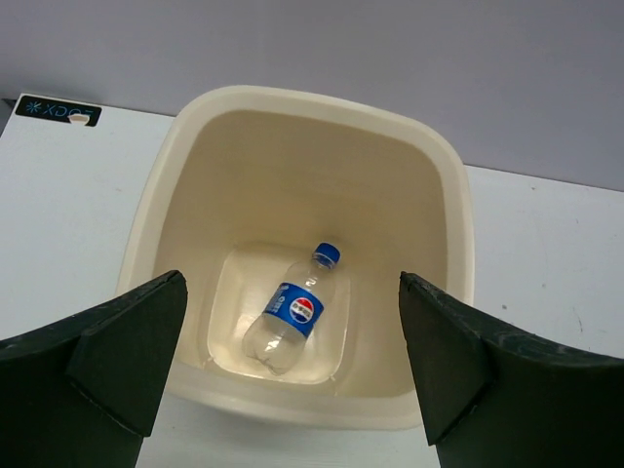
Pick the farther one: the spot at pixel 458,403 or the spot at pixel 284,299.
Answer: The spot at pixel 284,299.
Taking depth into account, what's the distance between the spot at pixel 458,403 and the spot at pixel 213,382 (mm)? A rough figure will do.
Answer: Approx. 142 mm.
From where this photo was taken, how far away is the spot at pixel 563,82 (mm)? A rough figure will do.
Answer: Approx. 427 mm.
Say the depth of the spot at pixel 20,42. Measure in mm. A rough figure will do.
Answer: Approx. 456 mm.
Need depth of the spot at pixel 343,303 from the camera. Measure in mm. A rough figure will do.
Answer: Approx. 482 mm.
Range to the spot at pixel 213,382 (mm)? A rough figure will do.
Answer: Approx. 199 mm.
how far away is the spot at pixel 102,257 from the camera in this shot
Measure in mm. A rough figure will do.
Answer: Approx. 470 mm.
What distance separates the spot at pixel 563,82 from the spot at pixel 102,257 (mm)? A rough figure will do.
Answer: Approx. 579 mm.
